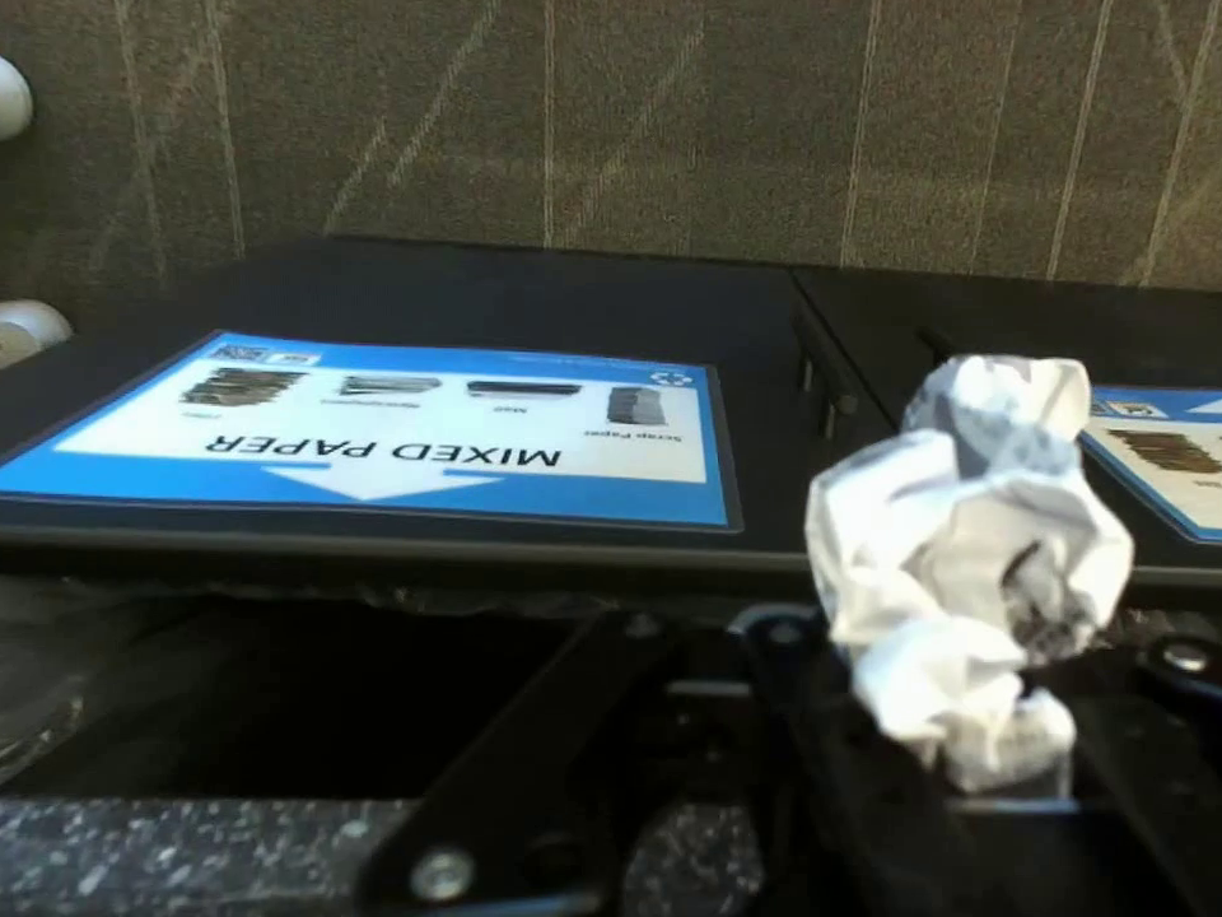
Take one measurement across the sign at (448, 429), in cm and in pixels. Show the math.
True size ≈ 28.2 cm
Opposite edges: (89, 414), (725, 441)
Size in the image = √((725 - 89)² + (441 - 414)²) = 637 px
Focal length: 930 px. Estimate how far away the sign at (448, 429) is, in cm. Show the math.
Distance from the camera = focal length × true size / size in the image = 930 × 28.2 / 637 = 41.2 cm
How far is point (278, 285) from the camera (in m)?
0.660
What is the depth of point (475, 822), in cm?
9.0
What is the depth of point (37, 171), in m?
0.901
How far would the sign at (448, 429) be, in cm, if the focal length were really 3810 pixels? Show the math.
Distance from the camera = focal length × true size / size in the image = 3810 × 28.2 / 637 = 168.7 cm
